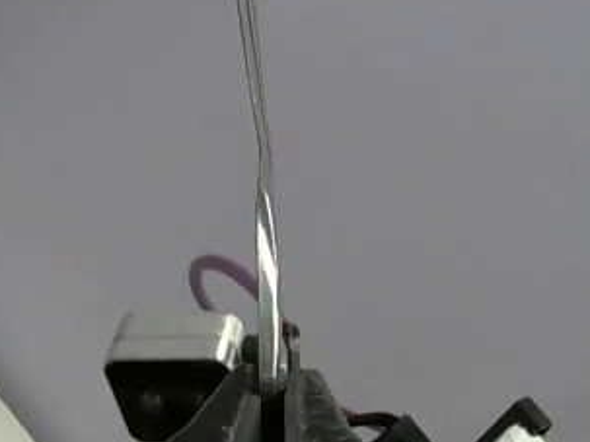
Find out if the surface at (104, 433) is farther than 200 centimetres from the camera Nope
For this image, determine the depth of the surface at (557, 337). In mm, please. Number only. 864
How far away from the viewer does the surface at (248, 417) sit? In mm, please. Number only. 110
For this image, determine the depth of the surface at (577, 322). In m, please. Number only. 0.865
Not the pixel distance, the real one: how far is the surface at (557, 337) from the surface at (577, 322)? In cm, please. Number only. 2.9
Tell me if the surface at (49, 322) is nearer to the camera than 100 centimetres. Yep
